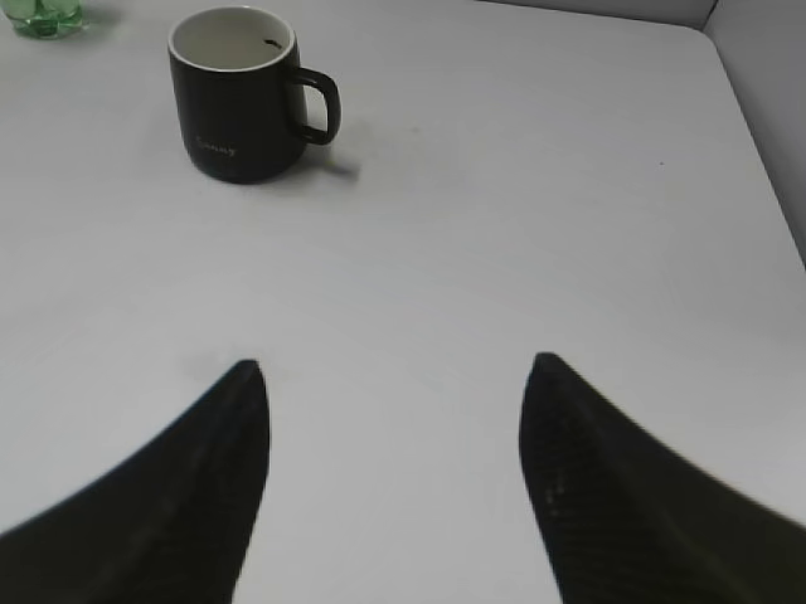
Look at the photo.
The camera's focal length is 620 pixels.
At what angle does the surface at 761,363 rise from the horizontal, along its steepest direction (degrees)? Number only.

0

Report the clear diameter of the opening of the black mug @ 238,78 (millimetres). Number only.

79

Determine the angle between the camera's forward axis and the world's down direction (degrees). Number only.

36

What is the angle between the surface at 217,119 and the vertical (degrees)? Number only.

3

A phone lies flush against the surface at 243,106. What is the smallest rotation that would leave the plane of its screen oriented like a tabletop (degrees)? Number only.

86

